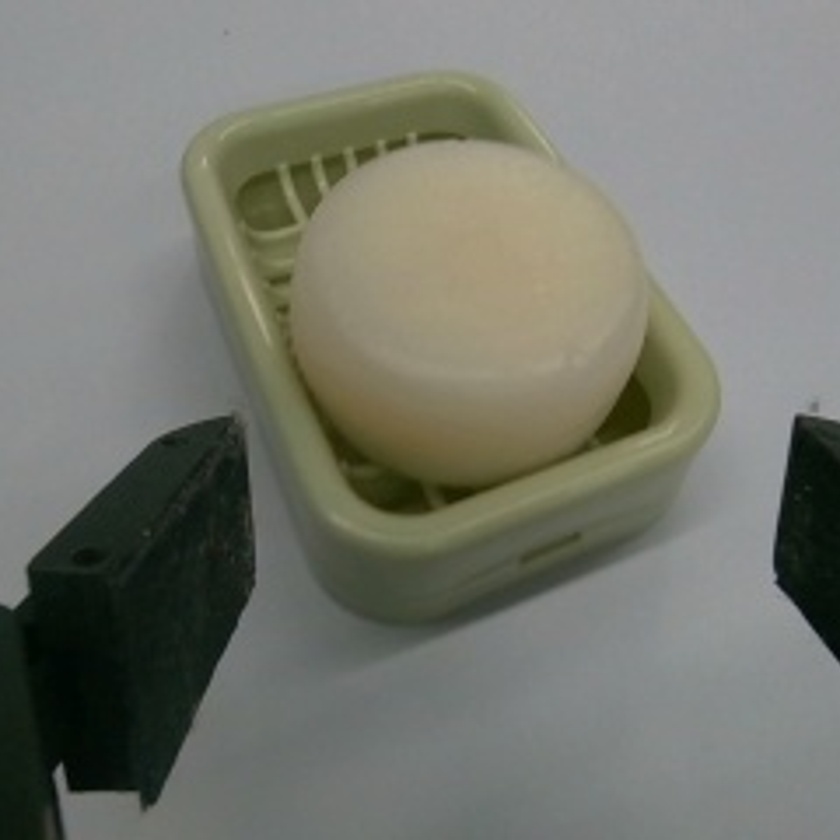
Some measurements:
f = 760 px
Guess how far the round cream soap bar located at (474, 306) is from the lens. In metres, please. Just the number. 0.133
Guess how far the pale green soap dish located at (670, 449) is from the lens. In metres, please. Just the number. 0.139
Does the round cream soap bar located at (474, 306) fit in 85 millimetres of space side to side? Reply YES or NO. YES.
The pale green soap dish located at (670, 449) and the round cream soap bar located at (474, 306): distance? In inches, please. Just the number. 1.7
